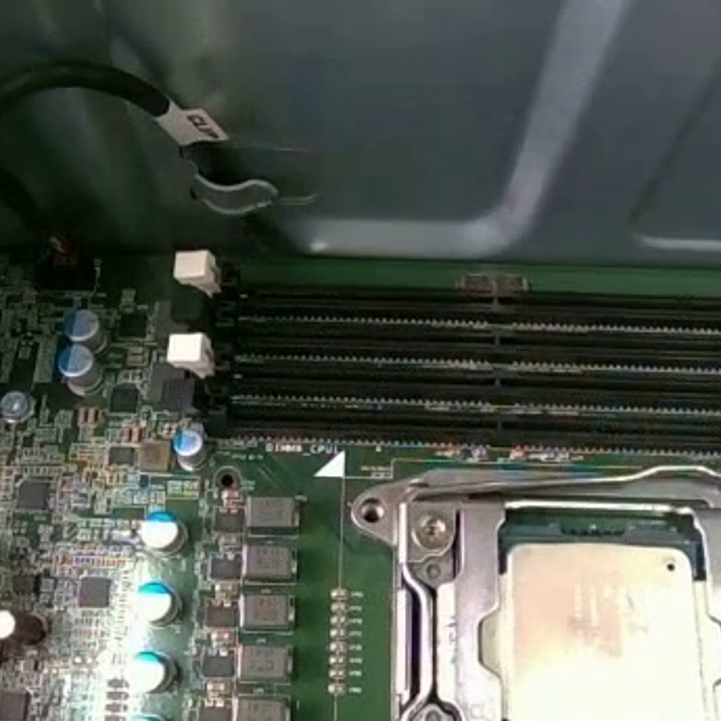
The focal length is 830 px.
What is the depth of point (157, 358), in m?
0.193
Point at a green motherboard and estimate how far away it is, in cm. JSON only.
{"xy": [283, 632], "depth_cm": 17.3}
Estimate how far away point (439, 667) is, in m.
0.166
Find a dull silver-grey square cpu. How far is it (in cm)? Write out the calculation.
Location: (609, 648)
Endpoints: (481, 650), (699, 650)
Size in the image = 699 - 481 = 218 px
True size ≈ 4.3 cm
Distance from the camera = focal length * true size / size in the image = 830 * 4.3 / 218 = 16.4 cm
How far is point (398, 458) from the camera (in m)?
0.185
